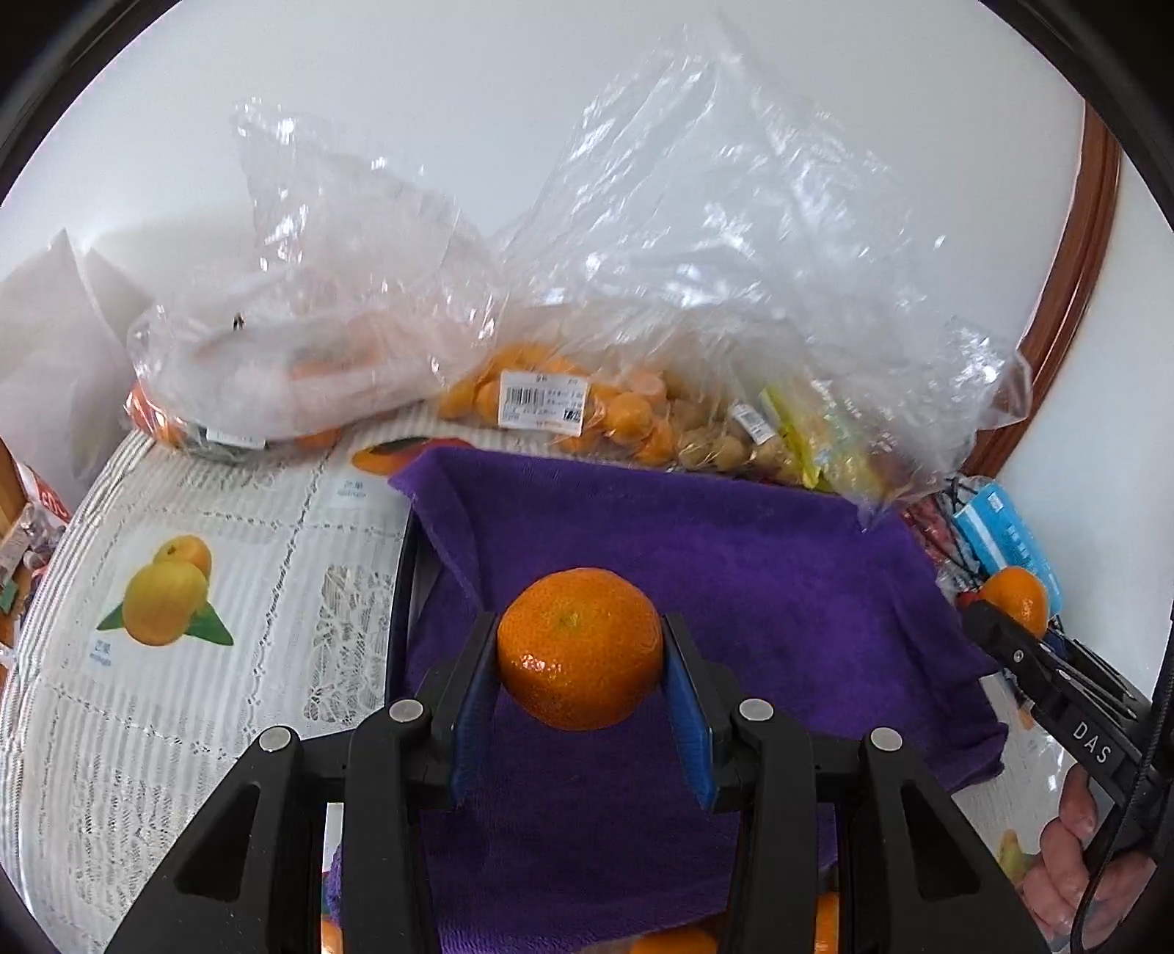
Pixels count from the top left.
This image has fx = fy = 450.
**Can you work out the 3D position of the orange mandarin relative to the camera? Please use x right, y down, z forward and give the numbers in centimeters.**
(0.0, 3.0, 9.7)

